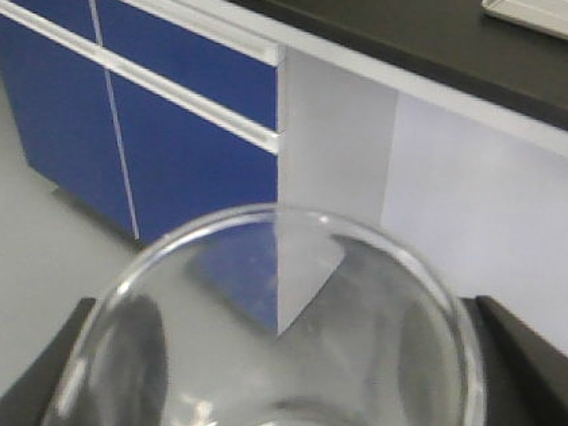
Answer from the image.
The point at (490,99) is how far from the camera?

660 millimetres.

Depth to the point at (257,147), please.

993 millimetres.

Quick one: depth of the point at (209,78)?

979 millimetres.

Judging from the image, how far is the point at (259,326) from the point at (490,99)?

583 millimetres.

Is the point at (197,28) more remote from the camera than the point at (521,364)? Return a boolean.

True

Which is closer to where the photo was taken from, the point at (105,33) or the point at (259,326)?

The point at (259,326).

